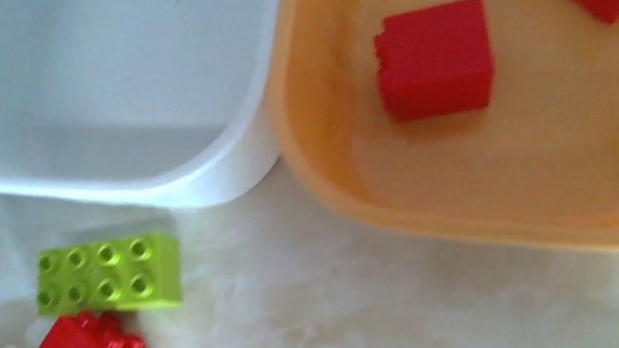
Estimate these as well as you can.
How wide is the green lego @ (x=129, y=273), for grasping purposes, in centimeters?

3.0

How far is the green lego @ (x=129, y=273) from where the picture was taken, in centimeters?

21.8

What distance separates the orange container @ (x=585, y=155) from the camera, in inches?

7.8

